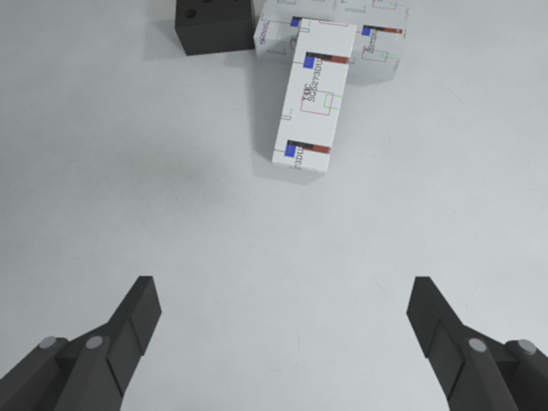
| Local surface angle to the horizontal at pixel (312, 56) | 15° |
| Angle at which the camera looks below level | 71° |
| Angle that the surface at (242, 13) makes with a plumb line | 90° |
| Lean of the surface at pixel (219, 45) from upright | 0° |
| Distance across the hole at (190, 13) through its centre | 1.1 cm |
